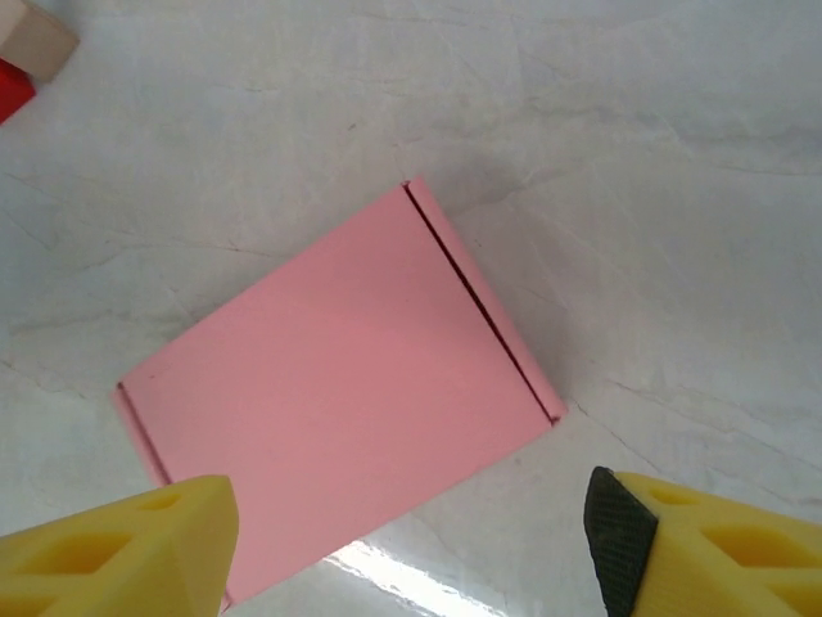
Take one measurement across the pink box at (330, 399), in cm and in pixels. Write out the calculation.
Actual span: about 10.1 cm
Edges: (258, 282), (401, 513)
Apparent span = sqrt((401 - 258)^2 + (513 - 282)^2) = 272 px
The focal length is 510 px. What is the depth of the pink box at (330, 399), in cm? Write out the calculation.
Depth = focal length * actual span / apparent span = 510 * 10.1 / 272 = 18.9 cm
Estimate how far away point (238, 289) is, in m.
0.25
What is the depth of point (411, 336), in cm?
18.2
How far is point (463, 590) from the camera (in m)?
0.21
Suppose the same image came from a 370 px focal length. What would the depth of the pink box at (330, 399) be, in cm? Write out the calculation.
Depth = focal length * actual span / apparent span = 370 * 10.1 / 272 = 13.7 cm
